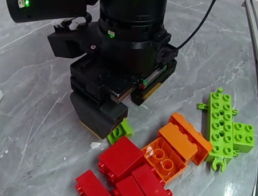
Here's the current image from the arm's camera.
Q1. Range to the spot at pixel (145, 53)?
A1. 7.8 in

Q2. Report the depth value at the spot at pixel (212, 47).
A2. 15.7 in

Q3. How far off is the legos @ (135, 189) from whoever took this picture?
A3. 8.8 in

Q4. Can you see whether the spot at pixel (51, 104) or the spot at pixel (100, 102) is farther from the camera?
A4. the spot at pixel (51, 104)

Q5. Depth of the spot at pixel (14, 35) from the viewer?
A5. 17.0 in

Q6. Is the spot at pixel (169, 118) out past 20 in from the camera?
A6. nope

